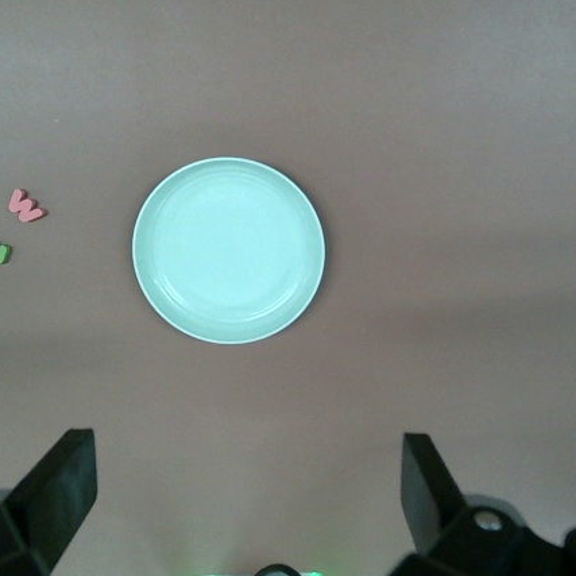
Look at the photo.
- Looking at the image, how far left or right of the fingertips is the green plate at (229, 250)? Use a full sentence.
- The lateral offset of the green plate at (229, 250) from the gripper fingertips is 0.047 meters to the left.
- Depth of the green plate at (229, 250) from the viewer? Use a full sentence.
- In this image, the depth of the green plate at (229, 250) is roughly 0.560 meters.
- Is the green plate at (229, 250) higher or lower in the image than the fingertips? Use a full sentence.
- In the image, the green plate at (229, 250) appears higher than the fingertips.
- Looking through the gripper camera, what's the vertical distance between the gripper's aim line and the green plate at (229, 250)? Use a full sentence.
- For the arm to point straight at the green plate at (229, 250), its up/down shift in the gripper's own frame is 0.018 meters up.
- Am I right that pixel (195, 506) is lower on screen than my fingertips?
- Yes.
